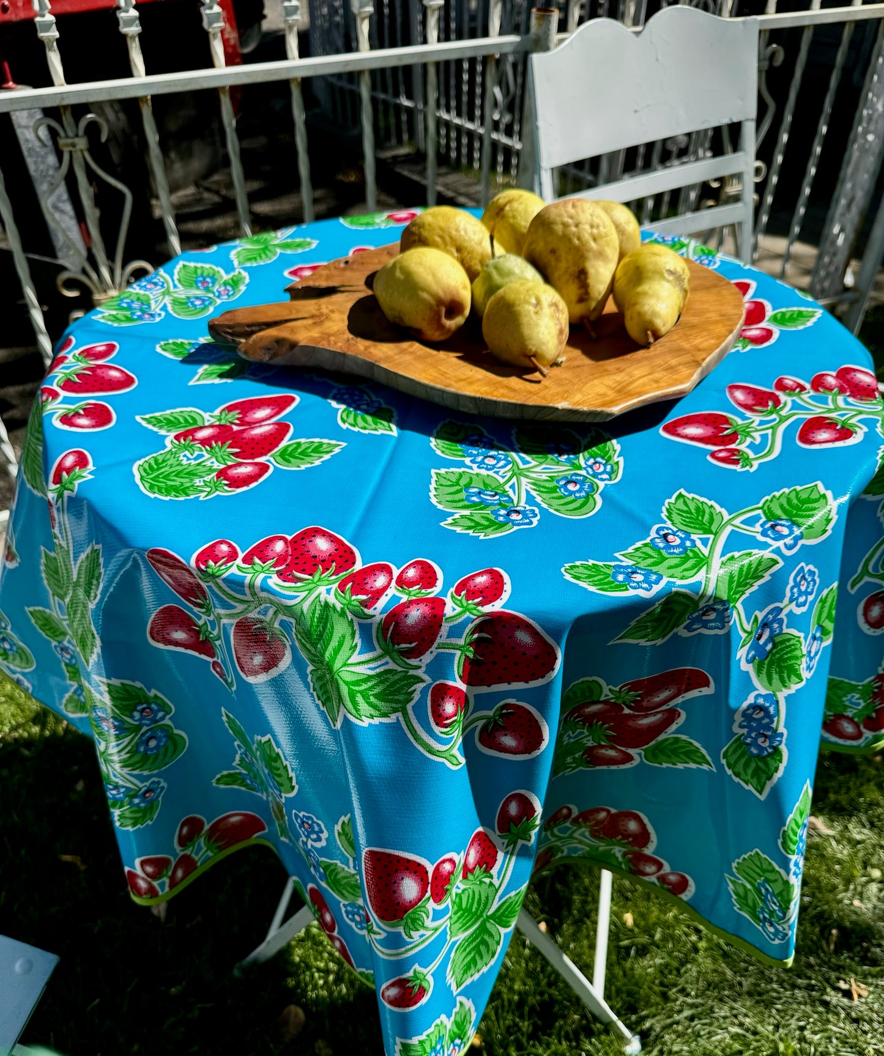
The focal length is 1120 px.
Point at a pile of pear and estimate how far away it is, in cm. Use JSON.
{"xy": [530, 274], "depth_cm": 101.4}
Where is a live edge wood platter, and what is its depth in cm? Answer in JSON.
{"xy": [467, 365], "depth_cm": 98.9}
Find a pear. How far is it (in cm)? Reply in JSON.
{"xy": [575, 254], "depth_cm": 101.6}
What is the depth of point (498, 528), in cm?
85.4
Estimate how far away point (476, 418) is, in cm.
98.1
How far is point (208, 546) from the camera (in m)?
0.83
